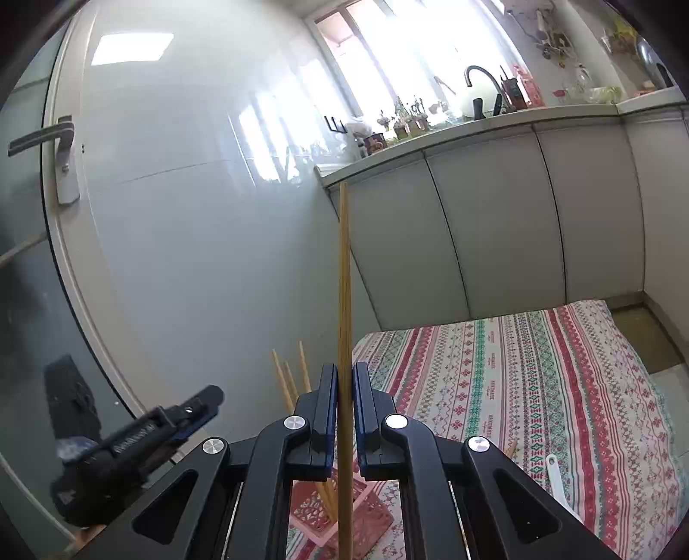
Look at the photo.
Need the closer of the spot at (515, 230) and the spot at (360, 386) to the camera.
=> the spot at (360, 386)
Determine whether the spot at (234, 353) is positioned at a distance of less than 40 in from the camera. Return a boolean.
=> true
How far apart, point to point, are the spot at (401, 279) and the spot at (515, 230)? Measure in inches. Roughly is fine.
=> about 19 in
Now determine: the spot at (396, 469) or the spot at (401, 279), which is farther from the camera?
=> the spot at (401, 279)
Judge whether the spot at (545, 157) lies more than 50 in away from the camera. Return a boolean.
=> false
Give the depth of the spot at (338, 224) relative to the camera. Measure in inches. Roughly is fine.
=> about 40 in
Calculate the distance from the spot at (234, 353) to the spot at (338, 224). Measure in inches. Roughly is fine.
=> about 26 in
I'm wondering how far the spot at (545, 157) is from the spot at (360, 386). Measure in inches. Roughly is fine.
=> about 37 in
